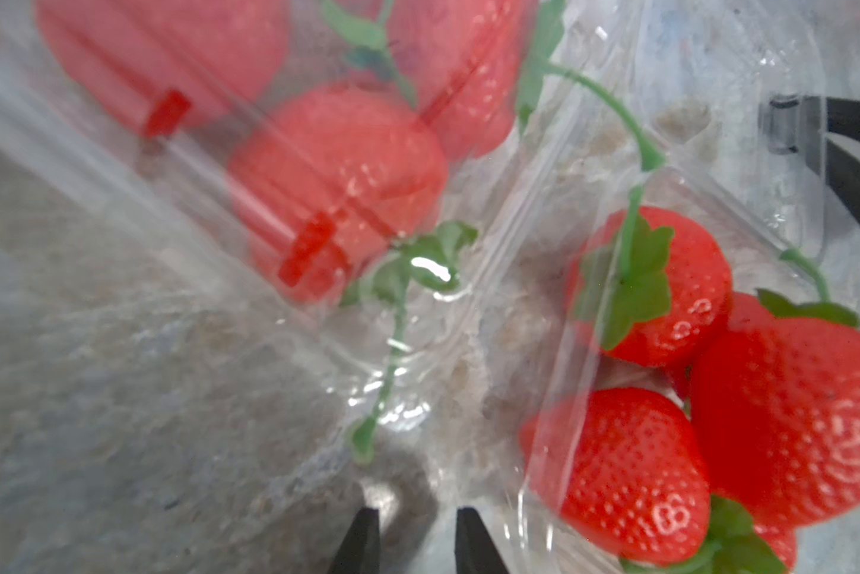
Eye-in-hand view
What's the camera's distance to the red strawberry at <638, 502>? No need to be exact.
9 cm

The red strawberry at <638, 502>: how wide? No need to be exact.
4 cm

